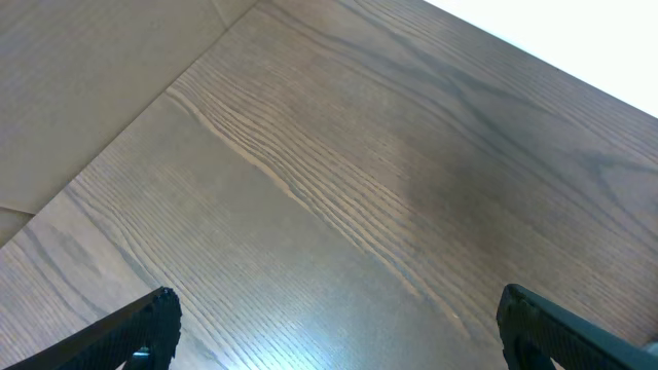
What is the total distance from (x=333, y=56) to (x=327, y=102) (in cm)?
7.8

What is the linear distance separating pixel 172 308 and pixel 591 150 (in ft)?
1.570

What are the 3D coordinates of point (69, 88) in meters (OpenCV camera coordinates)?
(-0.313, -0.116, 0.395)

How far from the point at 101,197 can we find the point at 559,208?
57.7 cm

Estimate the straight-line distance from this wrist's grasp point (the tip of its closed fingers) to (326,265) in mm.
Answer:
298

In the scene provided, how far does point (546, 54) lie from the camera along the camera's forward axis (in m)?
0.443

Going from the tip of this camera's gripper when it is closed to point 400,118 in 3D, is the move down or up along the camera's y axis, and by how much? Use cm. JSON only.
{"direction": "up", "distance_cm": 12.2}

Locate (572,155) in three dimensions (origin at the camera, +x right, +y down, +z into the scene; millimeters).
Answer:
(291, -36, 400)

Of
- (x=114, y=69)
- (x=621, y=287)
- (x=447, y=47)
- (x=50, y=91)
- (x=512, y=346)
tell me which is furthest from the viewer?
(x=447, y=47)

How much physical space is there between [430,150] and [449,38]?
17.9cm

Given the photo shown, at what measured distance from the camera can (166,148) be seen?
460 millimetres

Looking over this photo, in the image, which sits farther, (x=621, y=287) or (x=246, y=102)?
(x=246, y=102)

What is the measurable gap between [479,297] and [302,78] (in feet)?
1.178

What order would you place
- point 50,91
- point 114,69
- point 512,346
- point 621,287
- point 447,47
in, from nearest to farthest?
point 512,346 < point 621,287 < point 50,91 < point 114,69 < point 447,47

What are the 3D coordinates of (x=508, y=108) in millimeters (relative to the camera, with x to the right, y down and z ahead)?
(229, -100, 429)

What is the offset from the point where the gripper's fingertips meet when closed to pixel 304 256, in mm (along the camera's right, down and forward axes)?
(-30, 50, 298)

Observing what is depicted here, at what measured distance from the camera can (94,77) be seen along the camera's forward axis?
0.409 metres

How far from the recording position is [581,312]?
34.5cm

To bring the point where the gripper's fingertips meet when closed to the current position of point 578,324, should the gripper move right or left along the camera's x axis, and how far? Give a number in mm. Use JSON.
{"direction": "right", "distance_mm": 52}

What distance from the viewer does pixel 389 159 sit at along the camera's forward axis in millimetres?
422

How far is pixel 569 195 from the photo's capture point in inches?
15.18

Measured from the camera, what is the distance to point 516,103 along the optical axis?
0.430 m

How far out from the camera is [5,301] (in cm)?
41.1

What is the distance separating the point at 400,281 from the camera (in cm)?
37.4

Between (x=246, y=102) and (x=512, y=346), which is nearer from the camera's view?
(x=512, y=346)

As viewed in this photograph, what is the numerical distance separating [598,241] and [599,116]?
0.524 feet

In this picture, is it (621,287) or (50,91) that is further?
(50,91)
